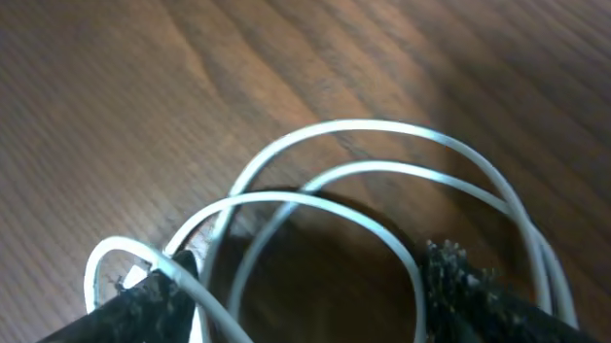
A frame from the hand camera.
How far is the surface at <66, 241> from the surface at <367, 180>?
[A] 0.107 meters
[B] 0.343 meters
[C] 0.192 meters
[D] 0.060 meters
[A]
How far back from the lens is the surface at <152, 329>?
[A] 0.309 meters
[B] 0.126 meters
[C] 0.197 meters
[D] 0.080 meters
[D]
How far does the surface at <66, 241> lie from the point of view of this shot?
[A] 0.110 meters
[B] 0.229 meters
[A]
distance from camera to the surface at <580, 162>?
[A] 0.171 meters
[B] 0.058 meters
[C] 0.100 meters
[C]
What's the distance between the surface at <580, 162> and the surface at <152, 329>?
[A] 1.414 meters
[B] 0.647 meters
[C] 0.296 meters
[D] 0.135 meters
[D]
i need the depth for the surface at <367, 180>
[A] 0.073 meters
[B] 0.150 meters
[C] 0.104 meters
[D] 0.051 meters
[C]
